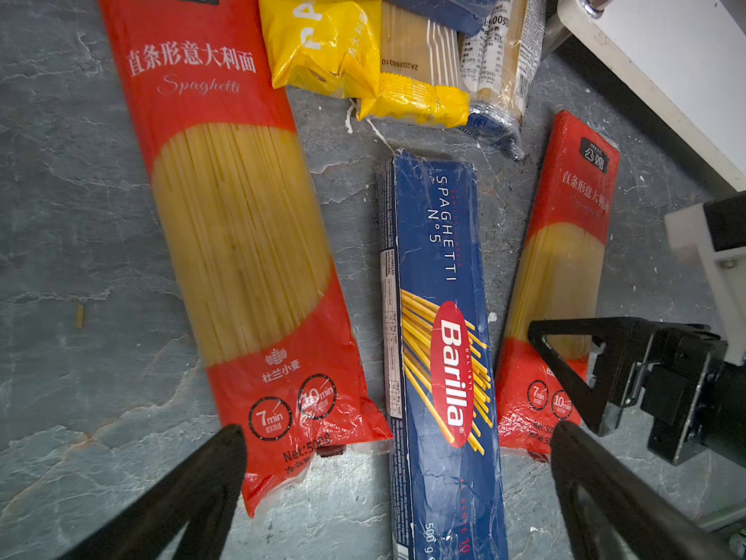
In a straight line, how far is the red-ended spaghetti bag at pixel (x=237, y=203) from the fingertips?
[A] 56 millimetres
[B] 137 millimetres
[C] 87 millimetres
B
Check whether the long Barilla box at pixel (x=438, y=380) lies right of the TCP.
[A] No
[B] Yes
B
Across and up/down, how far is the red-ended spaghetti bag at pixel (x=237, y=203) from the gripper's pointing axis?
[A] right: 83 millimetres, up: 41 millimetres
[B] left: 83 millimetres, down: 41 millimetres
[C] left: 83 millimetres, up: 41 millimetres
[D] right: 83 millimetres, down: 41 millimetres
C
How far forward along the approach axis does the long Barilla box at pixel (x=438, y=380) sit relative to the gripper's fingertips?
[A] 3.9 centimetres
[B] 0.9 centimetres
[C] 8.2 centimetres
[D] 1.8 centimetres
C
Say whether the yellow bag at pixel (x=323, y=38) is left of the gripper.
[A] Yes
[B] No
A
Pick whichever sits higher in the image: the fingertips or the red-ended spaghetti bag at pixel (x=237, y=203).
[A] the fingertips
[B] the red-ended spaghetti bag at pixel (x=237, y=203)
B
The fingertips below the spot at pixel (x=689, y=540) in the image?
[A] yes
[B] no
B
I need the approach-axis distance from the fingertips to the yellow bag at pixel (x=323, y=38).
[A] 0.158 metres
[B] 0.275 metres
A
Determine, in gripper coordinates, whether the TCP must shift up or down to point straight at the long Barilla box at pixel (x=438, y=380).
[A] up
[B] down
B
